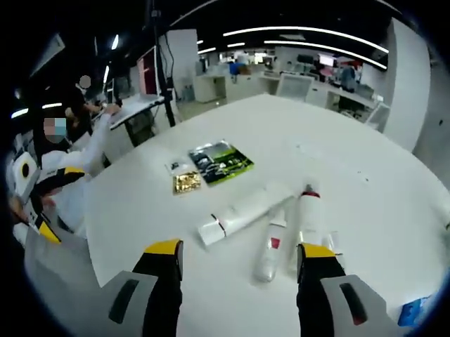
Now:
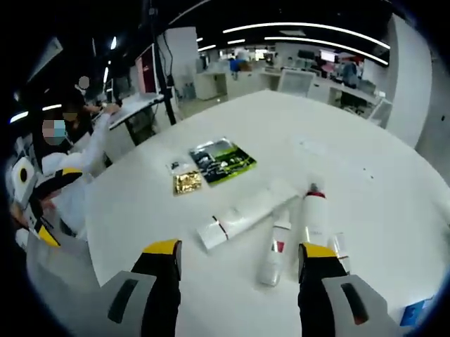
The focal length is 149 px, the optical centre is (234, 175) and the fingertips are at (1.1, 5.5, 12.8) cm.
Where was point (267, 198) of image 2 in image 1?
[264, 197]
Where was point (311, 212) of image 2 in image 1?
[306, 211]
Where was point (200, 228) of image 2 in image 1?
[200, 226]
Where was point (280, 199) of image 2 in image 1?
[277, 198]
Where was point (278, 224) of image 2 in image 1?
[273, 222]
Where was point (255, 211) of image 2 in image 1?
[252, 210]
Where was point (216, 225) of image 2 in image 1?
[215, 223]
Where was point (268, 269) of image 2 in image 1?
[265, 265]
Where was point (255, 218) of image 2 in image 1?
[252, 217]
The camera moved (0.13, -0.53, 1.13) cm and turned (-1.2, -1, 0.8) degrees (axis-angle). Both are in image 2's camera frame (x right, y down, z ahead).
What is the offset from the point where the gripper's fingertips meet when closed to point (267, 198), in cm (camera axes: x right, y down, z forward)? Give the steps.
In image 1: (264, 197)
Lens distortion: small
Corrected for the turn = (264, 197) rotated by (1.2, 1, -0.8) degrees = (267, 193)
Shift in y = 193 - 198 = -5 px, too small to triangulate
Depth by eye: about 24.5 cm
Right of the camera: about 5.6 cm
Down from the camera: about 3.8 cm
From the fingertips = (right, down, depth) - fingertips = (5.6, 3.8, 24.5) - (1.1, 5.5, 12.8) = (4.5, -1.7, 11.7) cm
Between the fingers? no
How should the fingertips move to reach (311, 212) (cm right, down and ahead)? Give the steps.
In image 1: (306, 211)
Lens distortion: too large to triangulate
Depth by eye: about 19.4 cm
Right of the camera: about 11.5 cm
Down from the camera: about 5.4 cm
From the fingertips = (right, down, depth) - fingertips = (11.5, 5.4, 19.4) - (1.1, 5.5, 12.8) = (10.4, -0.1, 6.6) cm
Between the fingers? no
